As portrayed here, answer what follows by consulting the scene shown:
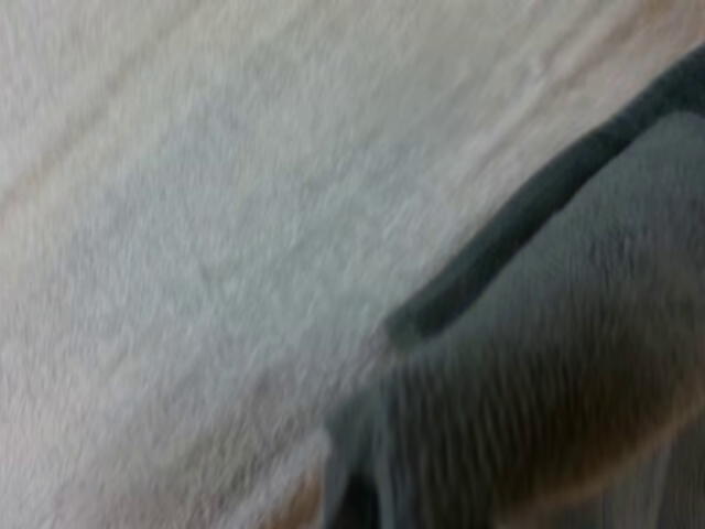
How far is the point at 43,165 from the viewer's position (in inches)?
13.98

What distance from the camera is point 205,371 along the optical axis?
336mm

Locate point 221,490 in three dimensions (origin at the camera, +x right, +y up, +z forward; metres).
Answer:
(-0.070, -0.103, 0.324)

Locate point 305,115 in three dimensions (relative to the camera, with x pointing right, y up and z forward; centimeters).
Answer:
(-3.4, 8.7, 36.4)

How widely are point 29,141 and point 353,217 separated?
0.176m

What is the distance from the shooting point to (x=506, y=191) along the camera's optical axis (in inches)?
13.98

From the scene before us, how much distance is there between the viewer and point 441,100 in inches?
14.41

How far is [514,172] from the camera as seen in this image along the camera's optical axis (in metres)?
0.357

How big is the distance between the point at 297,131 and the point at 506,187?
0.115 metres

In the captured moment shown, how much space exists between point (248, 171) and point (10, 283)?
0.133 meters

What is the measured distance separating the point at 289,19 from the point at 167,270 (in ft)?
0.509

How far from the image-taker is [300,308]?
343 millimetres

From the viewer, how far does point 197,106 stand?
364 millimetres

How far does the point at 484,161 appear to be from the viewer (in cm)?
35.9

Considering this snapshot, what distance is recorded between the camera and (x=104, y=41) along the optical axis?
37.0 centimetres

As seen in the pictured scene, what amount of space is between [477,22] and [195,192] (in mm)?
182

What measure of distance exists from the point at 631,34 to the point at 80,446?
1.183 feet

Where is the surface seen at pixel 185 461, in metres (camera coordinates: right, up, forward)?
(-0.088, -0.090, 0.327)
